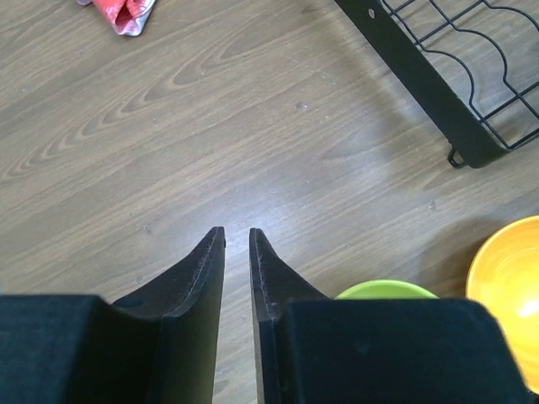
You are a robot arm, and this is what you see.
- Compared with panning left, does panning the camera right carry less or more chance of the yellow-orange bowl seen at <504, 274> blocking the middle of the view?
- More
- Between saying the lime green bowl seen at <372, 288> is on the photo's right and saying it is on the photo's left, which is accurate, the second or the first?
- The first
